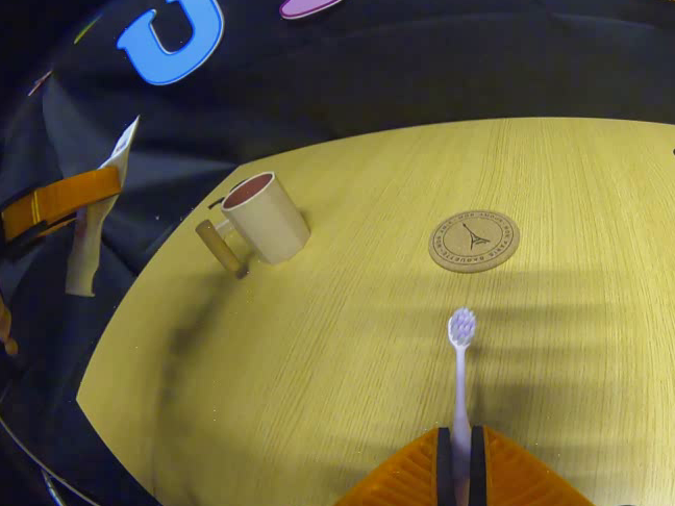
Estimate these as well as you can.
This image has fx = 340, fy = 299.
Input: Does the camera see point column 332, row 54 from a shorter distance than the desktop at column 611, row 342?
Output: No.
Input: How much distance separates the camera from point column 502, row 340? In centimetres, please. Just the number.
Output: 22.5
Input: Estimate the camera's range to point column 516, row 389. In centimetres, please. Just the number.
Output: 19.1
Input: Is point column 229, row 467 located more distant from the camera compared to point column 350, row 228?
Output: No.
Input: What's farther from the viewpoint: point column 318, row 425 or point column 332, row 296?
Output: point column 332, row 296
